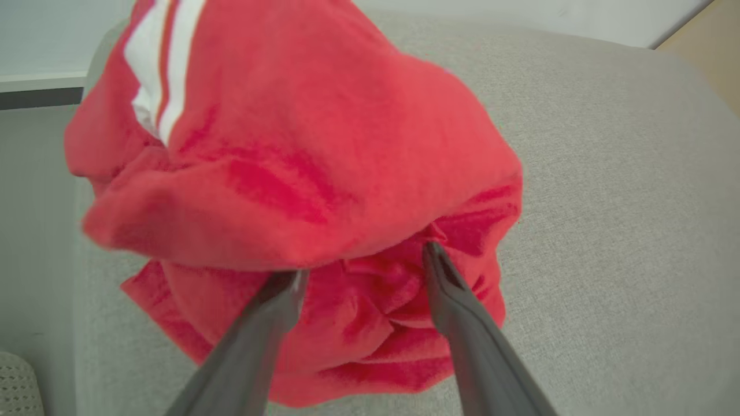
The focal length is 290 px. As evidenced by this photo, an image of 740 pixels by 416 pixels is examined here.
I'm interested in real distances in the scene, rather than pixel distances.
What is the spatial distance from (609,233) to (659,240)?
0.181 feet

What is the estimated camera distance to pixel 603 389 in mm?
170

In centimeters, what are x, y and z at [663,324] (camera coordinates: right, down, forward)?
(21.6, 7.0, 19.7)

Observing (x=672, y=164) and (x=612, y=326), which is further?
(x=672, y=164)

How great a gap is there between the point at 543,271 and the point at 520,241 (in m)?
0.025

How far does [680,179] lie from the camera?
25.9 cm

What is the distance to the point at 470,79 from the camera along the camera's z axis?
0.248 metres

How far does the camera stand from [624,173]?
242mm

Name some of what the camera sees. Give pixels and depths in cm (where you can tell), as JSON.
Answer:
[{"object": "clothing", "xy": [300, 144]}, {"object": "seat", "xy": [607, 202], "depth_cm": 22.4}]

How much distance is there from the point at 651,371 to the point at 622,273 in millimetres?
69

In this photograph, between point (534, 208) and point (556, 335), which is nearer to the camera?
point (556, 335)

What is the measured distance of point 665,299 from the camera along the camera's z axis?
0.671ft

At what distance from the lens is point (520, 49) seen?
0.289 m

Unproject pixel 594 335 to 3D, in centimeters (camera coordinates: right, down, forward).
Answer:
(14.8, 7.0, 18.1)

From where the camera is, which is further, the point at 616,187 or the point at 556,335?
the point at 616,187

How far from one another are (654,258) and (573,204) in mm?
81

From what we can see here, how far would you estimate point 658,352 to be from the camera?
18.9 centimetres

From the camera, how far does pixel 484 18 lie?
0.563m
